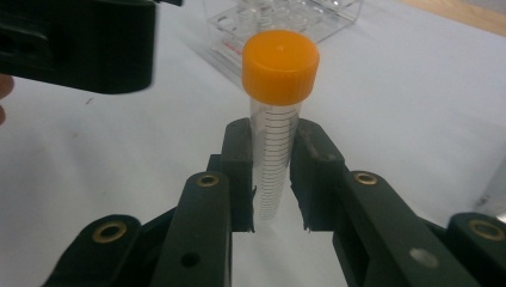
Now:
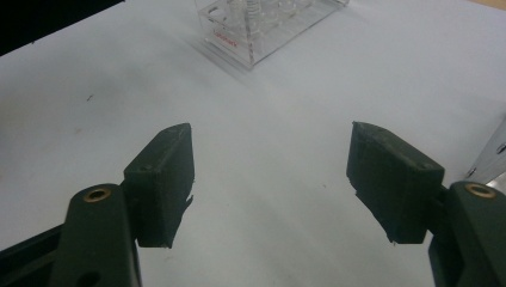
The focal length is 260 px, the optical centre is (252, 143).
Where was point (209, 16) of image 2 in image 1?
[218, 25]
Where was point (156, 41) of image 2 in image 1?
[161, 46]
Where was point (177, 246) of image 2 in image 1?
hidden
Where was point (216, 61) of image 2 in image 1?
[222, 71]
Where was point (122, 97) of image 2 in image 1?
[123, 102]
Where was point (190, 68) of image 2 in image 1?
[195, 76]
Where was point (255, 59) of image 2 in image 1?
hidden
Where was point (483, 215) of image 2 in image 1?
on the gripper
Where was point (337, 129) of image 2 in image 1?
[345, 148]
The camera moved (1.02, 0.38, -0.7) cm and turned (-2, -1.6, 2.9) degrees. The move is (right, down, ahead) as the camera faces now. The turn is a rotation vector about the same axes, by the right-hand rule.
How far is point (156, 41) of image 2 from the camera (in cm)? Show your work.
Match in image 1: (161, 46)
Lens distortion: small
With the camera's turn undone = (161, 46) rotated by (2, 1.6, -2.9) degrees = (163, 41)
Parallax in x = 163 - 156 = 7 px, too small to triangulate
Depth ≈ 29.7 cm
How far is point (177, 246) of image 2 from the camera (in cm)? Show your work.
Match in image 1: hidden, so can't triangulate
Depth ≈ 16.5 cm
